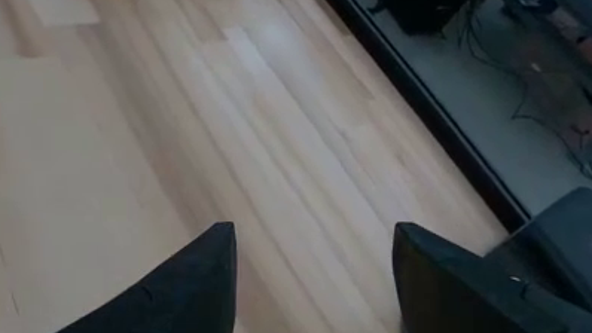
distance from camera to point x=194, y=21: 39 centimeters.
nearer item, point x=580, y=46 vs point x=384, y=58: Point x=384, y=58.
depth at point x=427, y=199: 41 centimeters.
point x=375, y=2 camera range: 239 centimeters.
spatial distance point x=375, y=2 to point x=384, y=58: 206 centimeters.
